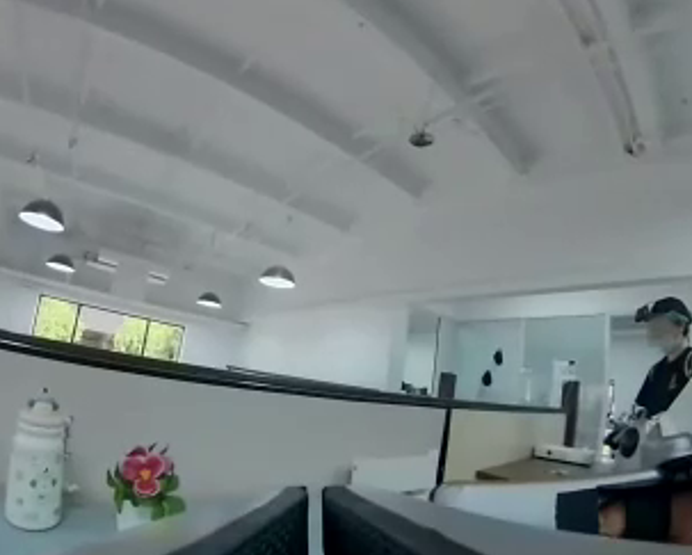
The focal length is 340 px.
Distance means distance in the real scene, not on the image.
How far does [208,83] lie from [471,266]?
3559 millimetres

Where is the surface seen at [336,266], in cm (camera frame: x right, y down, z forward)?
(-14.7, -19.4, 570.9)

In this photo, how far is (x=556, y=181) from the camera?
373.0 centimetres

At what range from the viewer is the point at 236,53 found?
2880 mm

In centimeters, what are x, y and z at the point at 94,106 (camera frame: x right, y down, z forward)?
(-278.8, -205.6, 319.2)

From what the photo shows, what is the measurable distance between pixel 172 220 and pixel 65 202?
175.3cm

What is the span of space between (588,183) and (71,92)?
18.798ft

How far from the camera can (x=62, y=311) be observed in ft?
14.827

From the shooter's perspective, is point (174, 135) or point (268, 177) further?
point (268, 177)

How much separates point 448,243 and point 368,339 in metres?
1.765

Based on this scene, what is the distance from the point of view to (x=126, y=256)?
5300mm

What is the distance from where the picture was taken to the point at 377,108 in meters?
3.448

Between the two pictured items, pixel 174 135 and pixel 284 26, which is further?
pixel 174 135

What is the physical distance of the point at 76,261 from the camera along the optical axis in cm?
482.1

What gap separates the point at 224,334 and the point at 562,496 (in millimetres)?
5857

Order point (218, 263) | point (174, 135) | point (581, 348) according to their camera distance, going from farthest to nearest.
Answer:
point (218, 263) > point (581, 348) > point (174, 135)

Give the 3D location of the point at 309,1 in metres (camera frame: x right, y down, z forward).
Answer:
(-0.229, -2.152, 2.331)

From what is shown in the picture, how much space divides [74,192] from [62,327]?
2.173 meters

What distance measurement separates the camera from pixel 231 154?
13.609 feet

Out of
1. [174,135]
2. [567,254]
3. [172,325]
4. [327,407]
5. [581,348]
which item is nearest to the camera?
[327,407]

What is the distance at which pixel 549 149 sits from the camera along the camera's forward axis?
11.298 feet

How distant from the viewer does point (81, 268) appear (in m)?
4.856

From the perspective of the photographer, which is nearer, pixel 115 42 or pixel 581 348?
pixel 115 42
